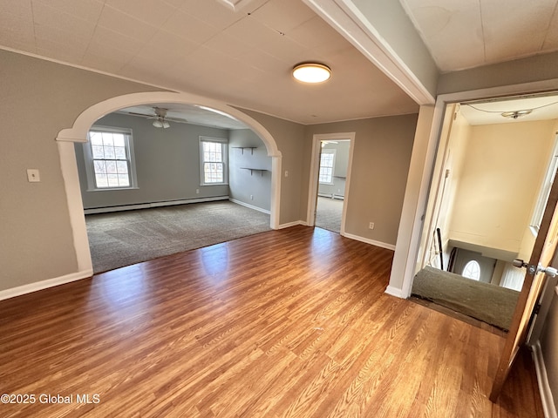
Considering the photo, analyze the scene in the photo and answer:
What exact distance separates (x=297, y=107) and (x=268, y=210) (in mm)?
3250

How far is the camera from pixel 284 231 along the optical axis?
467 cm

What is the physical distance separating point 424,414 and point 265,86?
10.5 feet

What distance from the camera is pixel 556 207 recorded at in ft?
3.98

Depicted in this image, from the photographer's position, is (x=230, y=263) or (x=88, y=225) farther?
(x=88, y=225)

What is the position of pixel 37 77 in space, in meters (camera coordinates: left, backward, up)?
(2.30, -2.03, 1.26)

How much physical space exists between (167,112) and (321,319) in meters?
5.48

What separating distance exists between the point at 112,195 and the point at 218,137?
3.46m

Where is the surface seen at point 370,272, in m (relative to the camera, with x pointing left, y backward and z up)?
(-1.30, -3.04, -0.90)

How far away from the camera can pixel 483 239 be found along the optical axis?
187 inches

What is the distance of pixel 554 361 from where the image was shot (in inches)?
55.2

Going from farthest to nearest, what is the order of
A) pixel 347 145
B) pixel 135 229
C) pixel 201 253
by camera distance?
pixel 347 145
pixel 135 229
pixel 201 253

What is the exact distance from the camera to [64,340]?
5.58 feet

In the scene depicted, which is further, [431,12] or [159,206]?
[159,206]

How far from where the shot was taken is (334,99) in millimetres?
2912

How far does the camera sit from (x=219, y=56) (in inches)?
73.9

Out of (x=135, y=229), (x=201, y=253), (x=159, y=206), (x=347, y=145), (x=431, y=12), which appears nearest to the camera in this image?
(x=431, y=12)

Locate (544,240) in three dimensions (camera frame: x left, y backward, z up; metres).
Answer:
(-1.52, -1.22, -0.18)

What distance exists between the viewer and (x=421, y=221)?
2.29 m

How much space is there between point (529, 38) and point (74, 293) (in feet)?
14.5

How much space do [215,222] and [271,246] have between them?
192 cm

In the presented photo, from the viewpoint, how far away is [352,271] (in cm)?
304

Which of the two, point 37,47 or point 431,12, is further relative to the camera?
point 37,47
